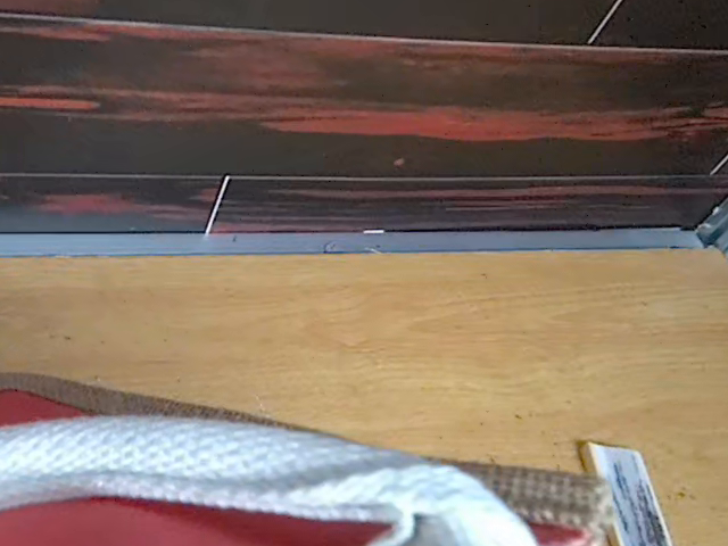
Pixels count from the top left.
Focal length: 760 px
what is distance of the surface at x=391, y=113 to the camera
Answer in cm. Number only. 57.1
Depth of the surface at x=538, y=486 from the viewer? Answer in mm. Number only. 120
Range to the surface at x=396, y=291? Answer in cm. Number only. 61.1
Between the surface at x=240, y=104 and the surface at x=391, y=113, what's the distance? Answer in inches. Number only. 4.4
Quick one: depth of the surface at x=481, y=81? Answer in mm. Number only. 584
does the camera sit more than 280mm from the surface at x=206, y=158 Yes
